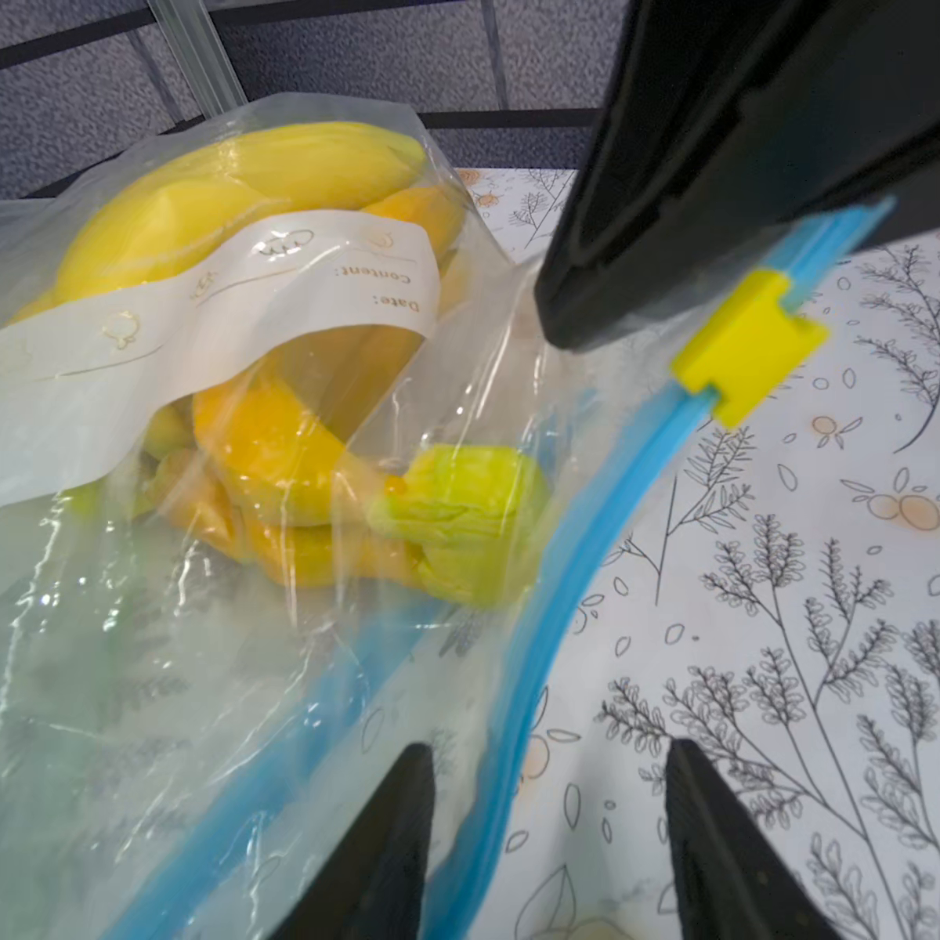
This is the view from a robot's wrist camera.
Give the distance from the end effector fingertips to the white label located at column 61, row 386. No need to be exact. 163 millimetres
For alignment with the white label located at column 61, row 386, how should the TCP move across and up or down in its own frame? 136 millimetres to the left, 39 millimetres up
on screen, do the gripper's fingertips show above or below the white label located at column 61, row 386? below
